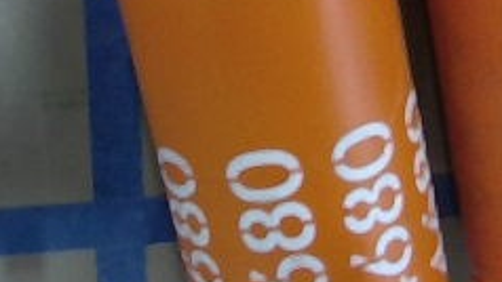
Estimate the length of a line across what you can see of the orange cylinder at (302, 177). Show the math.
Actual size ≈ 4.4 cm
Opposite edges: (171, 209), (423, 149)
Size in pixels = √((423 − 171)² + (209 − 149)²) = 259 px
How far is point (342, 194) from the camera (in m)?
0.156
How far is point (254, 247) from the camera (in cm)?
15.8
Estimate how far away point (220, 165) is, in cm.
15.6
